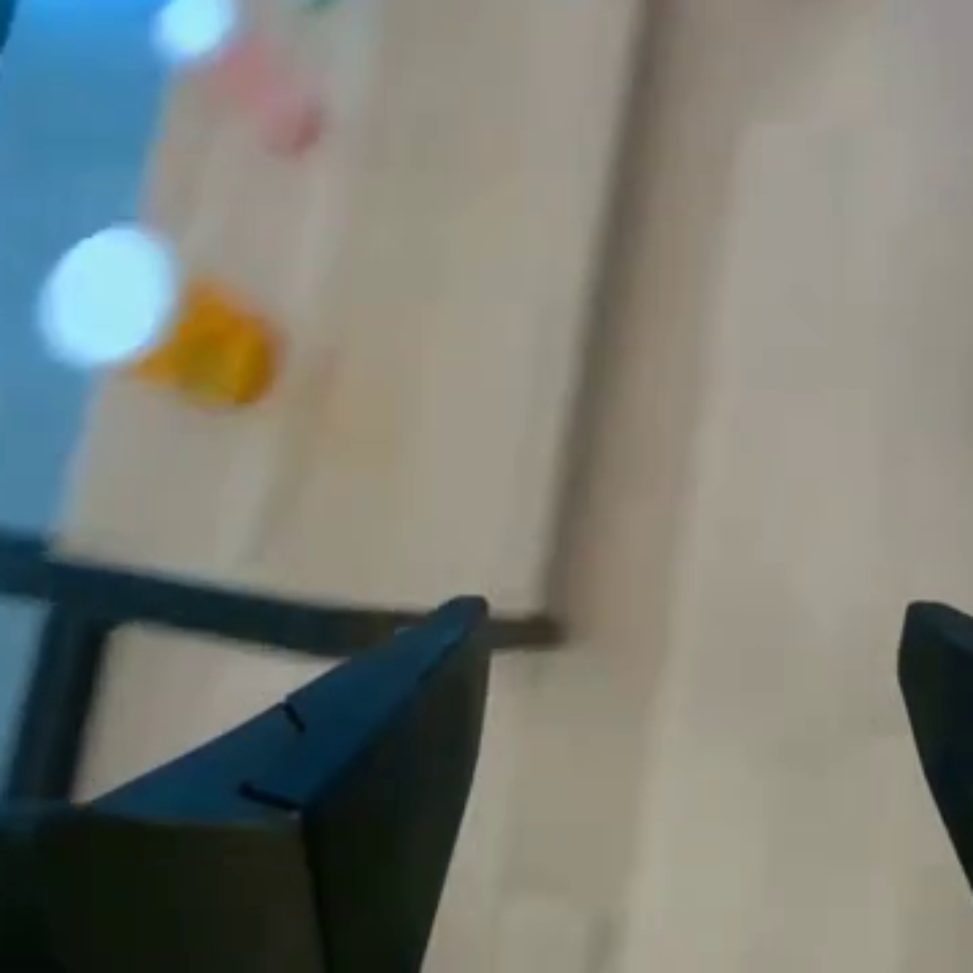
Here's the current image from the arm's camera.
Prompt: hmm, the orange white-capped bottle at (139, 320)... left of my hand or right?
Response: left

Prompt: Need depth of the orange white-capped bottle at (139, 320) from the camera.
Response: roughly 26.9 centimetres

